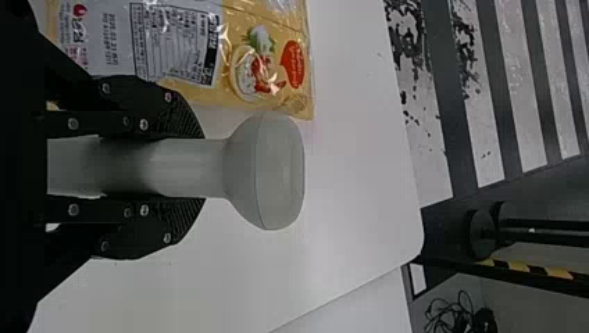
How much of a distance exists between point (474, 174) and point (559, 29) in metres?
2.57

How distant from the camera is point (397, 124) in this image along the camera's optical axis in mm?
472

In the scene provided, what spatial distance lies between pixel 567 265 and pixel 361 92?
201.9 cm

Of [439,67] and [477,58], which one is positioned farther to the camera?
[477,58]

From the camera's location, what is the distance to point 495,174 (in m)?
2.20

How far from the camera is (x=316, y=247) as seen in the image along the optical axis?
1.205 ft

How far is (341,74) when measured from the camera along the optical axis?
0.42m

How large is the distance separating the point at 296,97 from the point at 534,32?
142.69 inches

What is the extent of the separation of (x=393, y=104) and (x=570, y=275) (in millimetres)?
1839

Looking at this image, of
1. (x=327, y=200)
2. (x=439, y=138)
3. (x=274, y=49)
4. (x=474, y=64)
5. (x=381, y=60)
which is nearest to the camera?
(x=274, y=49)

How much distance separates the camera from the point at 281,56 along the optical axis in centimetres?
28.4

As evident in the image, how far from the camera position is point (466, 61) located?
211.4cm

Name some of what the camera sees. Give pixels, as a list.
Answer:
- scanner [264,169]

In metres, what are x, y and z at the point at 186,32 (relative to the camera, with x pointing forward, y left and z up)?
(0.231, 0.087, 0.102)

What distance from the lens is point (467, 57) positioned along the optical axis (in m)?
2.13

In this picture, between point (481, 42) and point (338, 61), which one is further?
point (481, 42)

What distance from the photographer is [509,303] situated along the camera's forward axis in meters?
1.82

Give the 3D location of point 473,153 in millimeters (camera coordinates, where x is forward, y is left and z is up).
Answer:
(2044, -1184, 81)
